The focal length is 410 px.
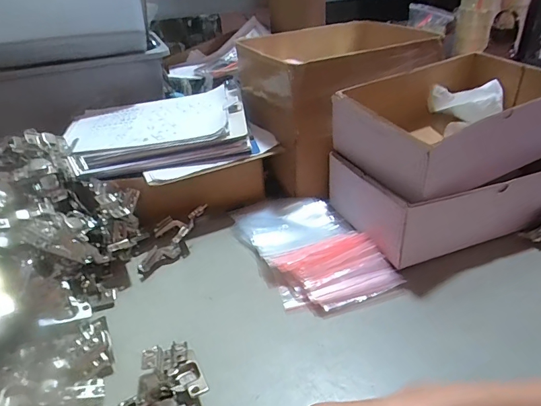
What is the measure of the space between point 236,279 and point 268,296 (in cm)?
5.3

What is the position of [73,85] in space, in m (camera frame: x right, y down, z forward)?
(-0.387, -0.230, 0.795)

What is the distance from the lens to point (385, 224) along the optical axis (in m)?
0.56

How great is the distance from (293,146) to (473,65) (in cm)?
34.9

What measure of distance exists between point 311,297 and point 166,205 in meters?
0.28

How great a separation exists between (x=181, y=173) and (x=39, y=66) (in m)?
0.38

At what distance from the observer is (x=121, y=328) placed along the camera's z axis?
498 mm

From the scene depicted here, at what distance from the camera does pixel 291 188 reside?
0.70 meters

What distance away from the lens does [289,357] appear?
0.45m

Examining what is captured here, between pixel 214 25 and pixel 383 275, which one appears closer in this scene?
pixel 383 275

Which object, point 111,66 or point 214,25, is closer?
point 111,66

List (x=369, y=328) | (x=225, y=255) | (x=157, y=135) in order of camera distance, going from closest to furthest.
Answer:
(x=369, y=328)
(x=225, y=255)
(x=157, y=135)

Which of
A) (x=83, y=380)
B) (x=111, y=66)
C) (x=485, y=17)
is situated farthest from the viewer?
(x=485, y=17)

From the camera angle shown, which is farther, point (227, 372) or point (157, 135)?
point (157, 135)

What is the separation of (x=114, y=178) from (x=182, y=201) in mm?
109

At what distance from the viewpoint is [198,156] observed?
0.64 m

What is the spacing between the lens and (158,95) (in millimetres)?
897

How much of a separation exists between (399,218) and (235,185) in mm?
274

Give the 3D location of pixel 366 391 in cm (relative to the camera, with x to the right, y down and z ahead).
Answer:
(9.9, 19.5, 41.9)

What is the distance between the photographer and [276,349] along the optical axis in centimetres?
46.4

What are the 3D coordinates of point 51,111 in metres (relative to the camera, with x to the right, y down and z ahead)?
(-0.435, -0.181, 0.807)

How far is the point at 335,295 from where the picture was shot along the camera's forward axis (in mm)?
508

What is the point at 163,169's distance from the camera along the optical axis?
0.63 metres
